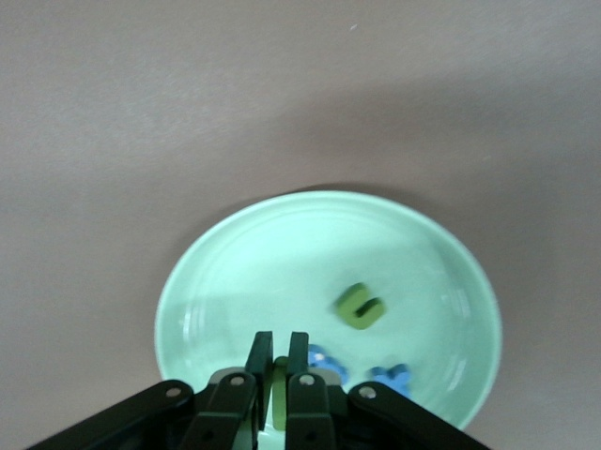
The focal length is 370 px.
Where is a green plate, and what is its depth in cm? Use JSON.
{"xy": [272, 267], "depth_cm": 22.2}
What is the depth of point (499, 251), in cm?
21.9
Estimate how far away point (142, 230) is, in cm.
22.2
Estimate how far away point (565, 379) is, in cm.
24.6
